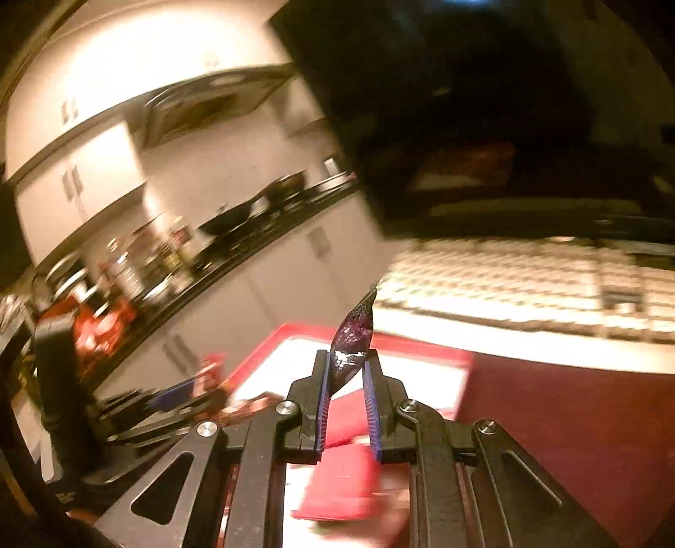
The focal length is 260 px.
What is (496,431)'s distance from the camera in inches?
2.37

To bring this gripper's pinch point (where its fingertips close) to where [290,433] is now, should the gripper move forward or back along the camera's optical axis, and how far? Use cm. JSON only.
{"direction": "back", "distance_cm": 5.9}

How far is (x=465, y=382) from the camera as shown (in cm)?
20.8

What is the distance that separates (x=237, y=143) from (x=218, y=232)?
680 millimetres

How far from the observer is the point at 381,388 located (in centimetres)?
9.0

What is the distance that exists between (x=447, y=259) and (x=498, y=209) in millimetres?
97

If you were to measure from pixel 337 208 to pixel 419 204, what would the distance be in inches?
37.58

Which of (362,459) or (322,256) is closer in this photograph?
(362,459)

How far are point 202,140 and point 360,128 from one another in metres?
1.376

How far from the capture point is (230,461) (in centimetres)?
6.1

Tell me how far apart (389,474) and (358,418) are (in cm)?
4.9

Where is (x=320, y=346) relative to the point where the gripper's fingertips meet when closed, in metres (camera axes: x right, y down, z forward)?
(-0.031, 0.037, 0.200)

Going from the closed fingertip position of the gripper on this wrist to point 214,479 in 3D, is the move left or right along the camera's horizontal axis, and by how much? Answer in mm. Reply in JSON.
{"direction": "left", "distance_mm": 35}

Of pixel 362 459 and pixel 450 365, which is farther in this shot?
pixel 450 365

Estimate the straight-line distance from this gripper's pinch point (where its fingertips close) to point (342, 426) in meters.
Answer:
0.077

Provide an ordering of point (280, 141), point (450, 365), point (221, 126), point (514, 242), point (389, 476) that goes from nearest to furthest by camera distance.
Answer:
1. point (389, 476)
2. point (450, 365)
3. point (514, 242)
4. point (221, 126)
5. point (280, 141)

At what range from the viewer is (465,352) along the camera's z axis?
209 millimetres

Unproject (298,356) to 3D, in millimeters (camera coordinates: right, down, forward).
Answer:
(-59, 88, 330)

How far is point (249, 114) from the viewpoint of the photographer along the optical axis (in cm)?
134.3

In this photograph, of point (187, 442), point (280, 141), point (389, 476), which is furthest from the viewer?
point (280, 141)

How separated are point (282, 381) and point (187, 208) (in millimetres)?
1289

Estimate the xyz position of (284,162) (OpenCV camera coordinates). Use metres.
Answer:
(-0.397, -0.863, 1.571)

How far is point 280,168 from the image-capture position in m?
1.554

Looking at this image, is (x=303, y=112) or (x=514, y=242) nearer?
(x=514, y=242)

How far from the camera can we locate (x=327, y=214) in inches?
47.44

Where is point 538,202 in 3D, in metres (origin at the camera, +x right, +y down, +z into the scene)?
(0.236, -0.107, 0.237)

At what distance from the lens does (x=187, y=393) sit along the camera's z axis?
0.590ft
